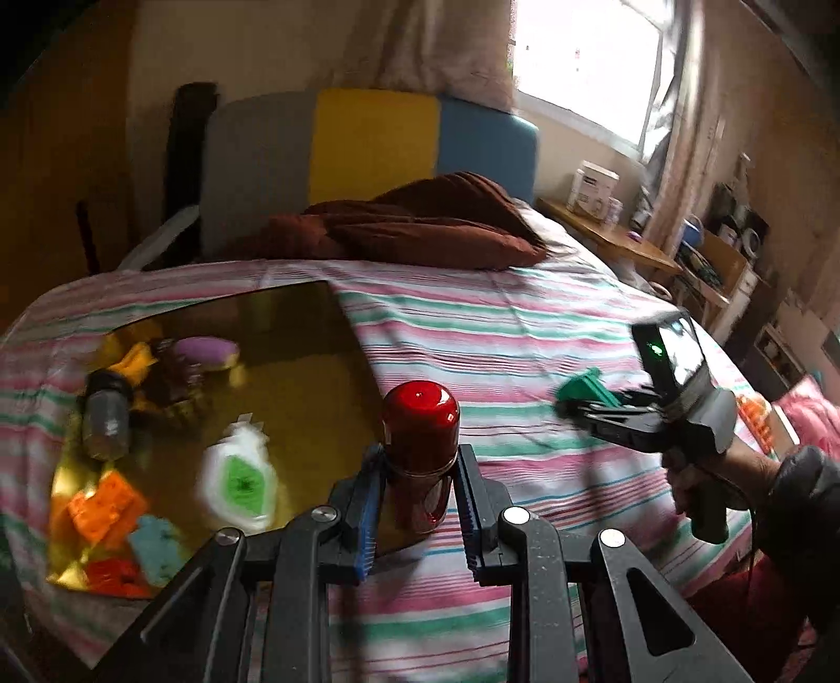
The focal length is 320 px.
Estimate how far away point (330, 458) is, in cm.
23.4
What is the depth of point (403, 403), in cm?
9.6
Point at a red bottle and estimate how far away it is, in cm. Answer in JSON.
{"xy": [421, 416], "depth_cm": 9.3}
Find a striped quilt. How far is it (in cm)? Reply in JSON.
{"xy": [500, 338], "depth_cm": 39.0}
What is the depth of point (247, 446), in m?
0.189
